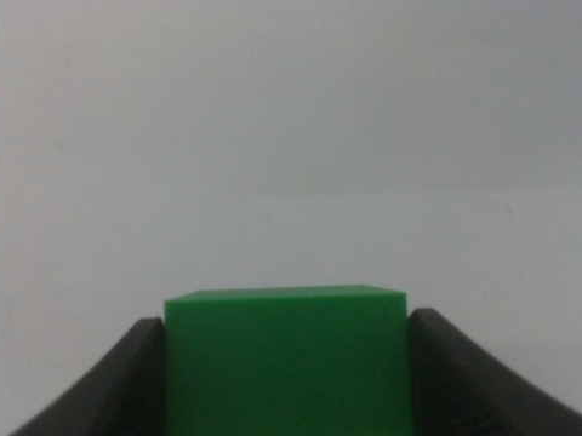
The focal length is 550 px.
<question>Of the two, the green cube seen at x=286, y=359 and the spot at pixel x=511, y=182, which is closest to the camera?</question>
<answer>green cube seen at x=286, y=359</answer>
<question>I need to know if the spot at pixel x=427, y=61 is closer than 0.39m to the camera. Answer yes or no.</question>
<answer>Yes</answer>
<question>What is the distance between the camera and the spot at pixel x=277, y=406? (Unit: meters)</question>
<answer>0.114</answer>
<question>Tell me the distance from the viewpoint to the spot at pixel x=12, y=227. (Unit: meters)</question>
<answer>0.262</answer>
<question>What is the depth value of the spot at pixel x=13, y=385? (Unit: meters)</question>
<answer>0.251</answer>
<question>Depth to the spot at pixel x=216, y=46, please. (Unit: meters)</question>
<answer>0.280</answer>
